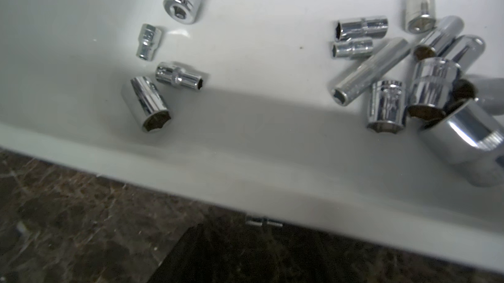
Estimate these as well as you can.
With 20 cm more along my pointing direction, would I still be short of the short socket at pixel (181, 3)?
No
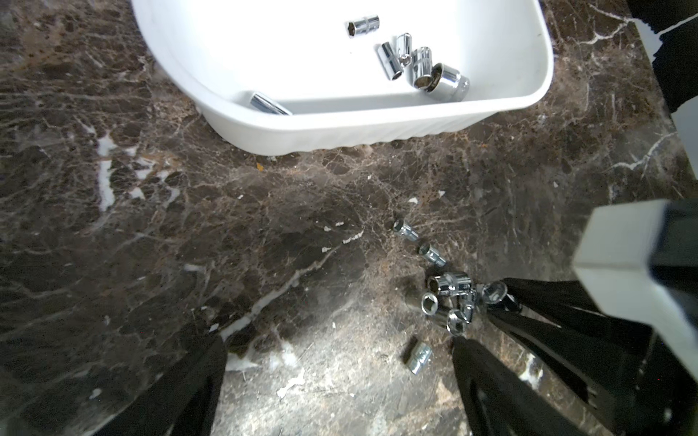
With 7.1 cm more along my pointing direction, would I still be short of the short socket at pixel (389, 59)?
Yes
